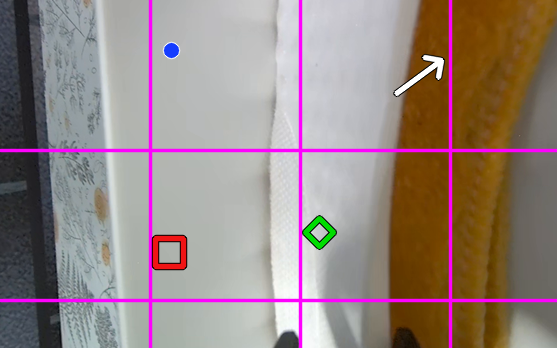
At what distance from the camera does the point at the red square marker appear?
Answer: That's 114 mm.
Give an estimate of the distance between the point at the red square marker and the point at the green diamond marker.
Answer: ~41 mm
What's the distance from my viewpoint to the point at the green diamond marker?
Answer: It's roughly 103 mm from the lens.
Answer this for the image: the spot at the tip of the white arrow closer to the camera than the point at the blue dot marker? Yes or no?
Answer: Yes.
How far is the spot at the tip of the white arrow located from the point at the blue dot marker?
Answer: It's about 70 mm.
